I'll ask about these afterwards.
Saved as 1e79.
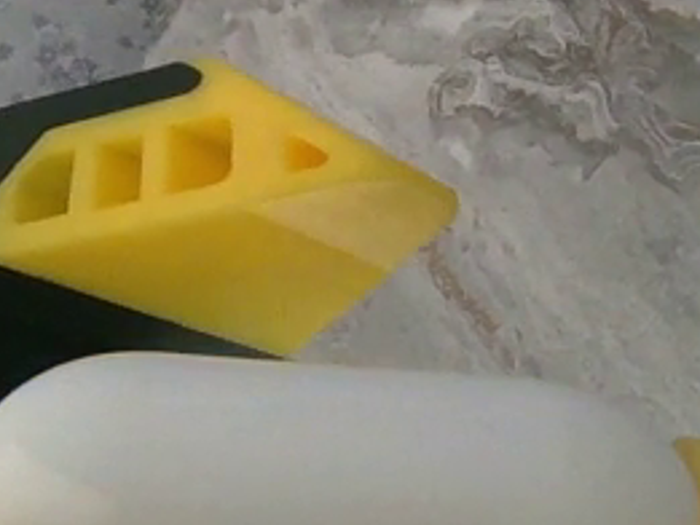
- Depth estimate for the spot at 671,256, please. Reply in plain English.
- Its depth is about 34.7 centimetres.
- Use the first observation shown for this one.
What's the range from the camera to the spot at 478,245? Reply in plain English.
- Somewhere near 41.9 centimetres.
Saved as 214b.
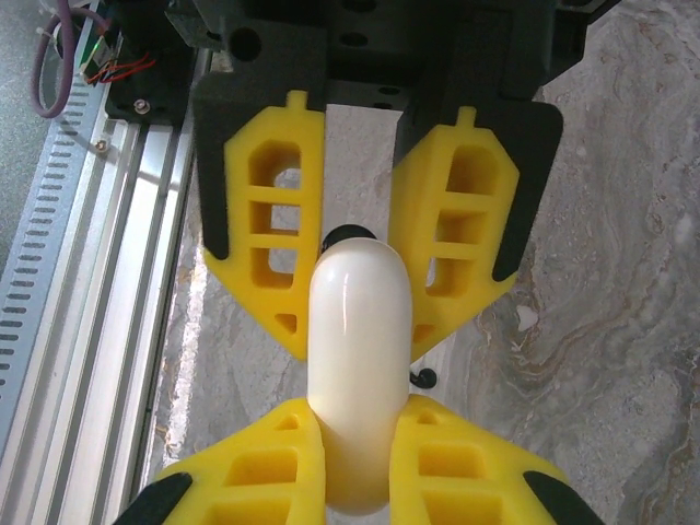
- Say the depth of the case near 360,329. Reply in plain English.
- 8.1 centimetres from the camera.
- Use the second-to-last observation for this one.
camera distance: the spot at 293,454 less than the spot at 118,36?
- yep
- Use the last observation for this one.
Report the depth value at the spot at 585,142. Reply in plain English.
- 41.3 centimetres or so.
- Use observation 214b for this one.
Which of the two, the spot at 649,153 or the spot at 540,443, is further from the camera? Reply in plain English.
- Farther: the spot at 649,153
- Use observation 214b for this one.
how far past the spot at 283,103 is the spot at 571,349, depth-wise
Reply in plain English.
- Something like 26.6 centimetres.
